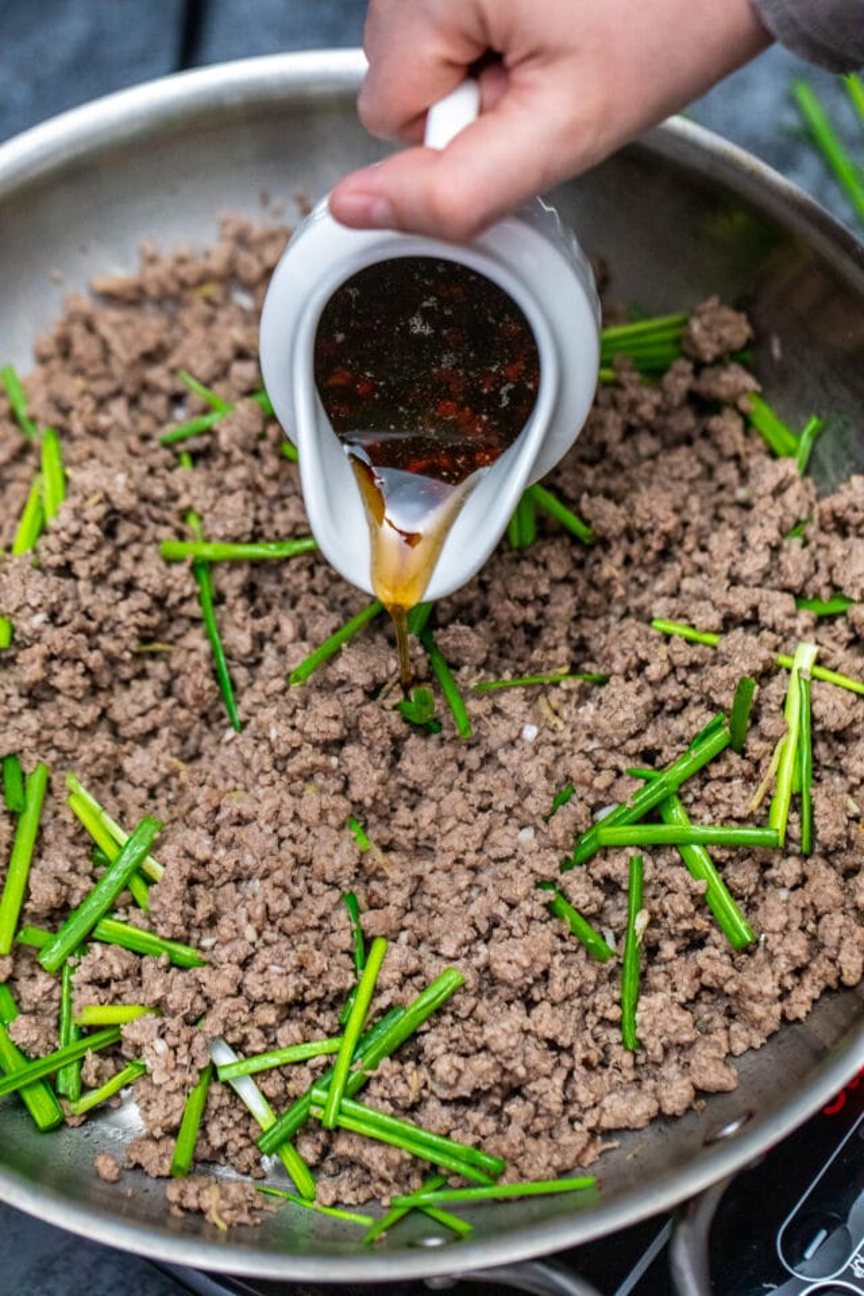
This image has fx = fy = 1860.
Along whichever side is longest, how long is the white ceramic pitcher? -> 10.5 cm
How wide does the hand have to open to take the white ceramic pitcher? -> 7.0 cm
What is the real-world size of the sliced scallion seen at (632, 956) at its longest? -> 4.2 cm
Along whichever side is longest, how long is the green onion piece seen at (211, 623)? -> 5.4 cm
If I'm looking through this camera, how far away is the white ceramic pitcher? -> 36.8 cm
